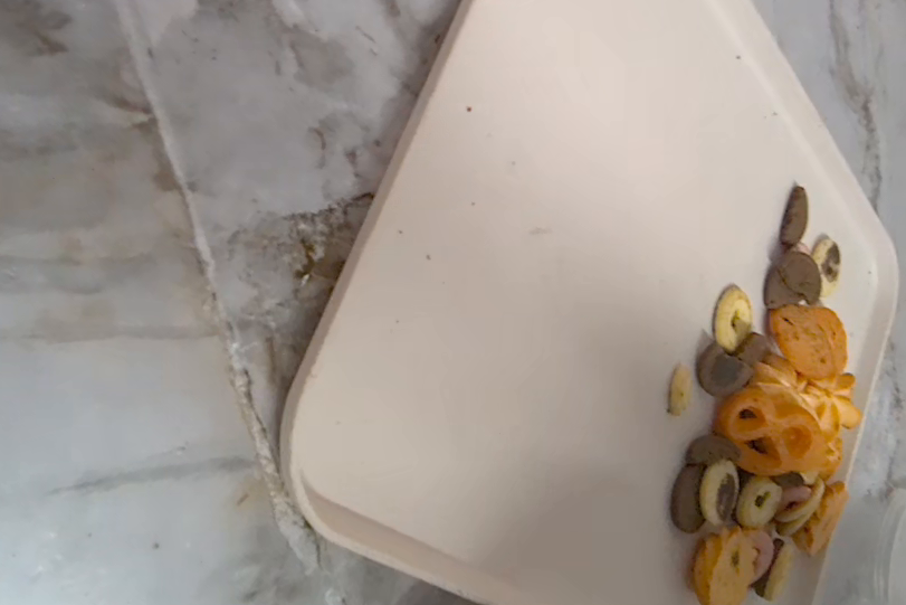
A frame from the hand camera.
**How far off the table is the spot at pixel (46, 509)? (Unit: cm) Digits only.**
0.0

